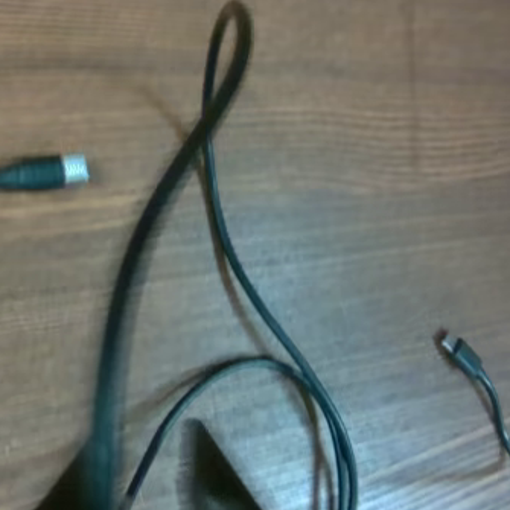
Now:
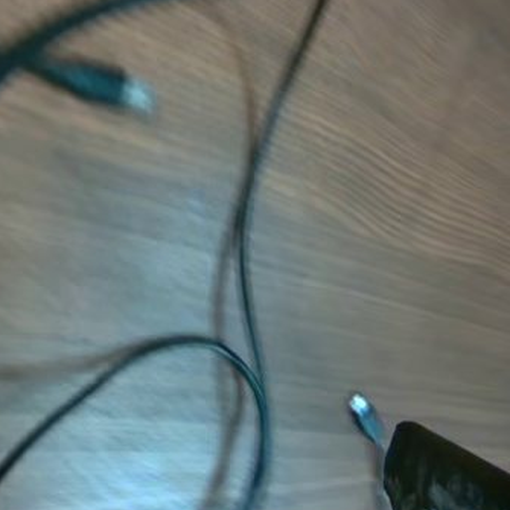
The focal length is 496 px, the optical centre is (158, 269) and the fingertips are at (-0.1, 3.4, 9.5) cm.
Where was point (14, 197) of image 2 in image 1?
[9, 295]
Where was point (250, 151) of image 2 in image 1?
[204, 168]
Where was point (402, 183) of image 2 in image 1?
[387, 128]
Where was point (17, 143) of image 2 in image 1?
out of view
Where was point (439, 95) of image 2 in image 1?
[389, 30]
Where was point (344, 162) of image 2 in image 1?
[313, 135]
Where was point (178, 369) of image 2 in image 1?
[228, 390]
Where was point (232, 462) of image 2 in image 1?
[324, 458]
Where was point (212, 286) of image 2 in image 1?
[228, 301]
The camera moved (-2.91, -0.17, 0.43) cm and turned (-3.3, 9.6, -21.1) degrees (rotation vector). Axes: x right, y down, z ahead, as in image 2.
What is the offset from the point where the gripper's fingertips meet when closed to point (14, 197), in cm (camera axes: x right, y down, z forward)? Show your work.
Match in image 1: (9, 295)
Lens distortion: small
Without the rotation = (9, 295) rotated by (3.3, -9.6, 21.1) degrees = (-80, 193)
Parallax in x = -80 - 14 = -94 px
Pixels from centre = -80 - 158 = -238 px
Depth = (focal length * move right - pixels from centre * move ahead) / parallax = (496 * (-2.91) - (-238) * 0.43) / (-94) = (-1443.36 - (-102.34)) / (-94) = -1341.02 / (-94) = 14.3 cm
Right of the camera = (x - centre x) * depth / focal length = (14 - 158) * 14.3 / 496 = -4.2 cm
Down from the camera = (y - centre y) * depth / focal length = (197 - 269) * 14.3 / 496 = -2.1 cm
From the fingertips = (right, down, depth) - fingertips = (-4.2, -2.1, 14.3) - (-0.1, 3.4, 9.5) = (-4.1, -5.5, 4.8) cm
If I closed now, would that point be between the fingertips? no
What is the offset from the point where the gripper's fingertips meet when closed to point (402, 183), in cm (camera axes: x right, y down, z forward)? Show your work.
Match in image 1: (387, 128)
Lens distortion: small
Without the rotation = (387, 128) rotated by (3.3, -9.6, 21.1) degrees = (334, 181)
Parallax in x = 334 - 402 = -68 px
Pixels from centre = 334 - 158 = 176 px
Depth = (focal length * move right - pixels from centre * move ahead) / parallax = (496 * (-2.91) - 176 * 0.43) / (-68) = (-1443.36 - 75.68) / (-68) = -1519.04 / (-68) = 22.3 cm
Right of the camera ~ 11.2 cm
Down from the camera ~ -3.9 cm
From the fingertips = (right, down, depth) - fingertips = (11.2, -3.9, 22.3) - (-0.1, 3.4, 9.5) = (11.3, -7.3, 12.8) cm
If I closed now, would that point be between the fingertips? no
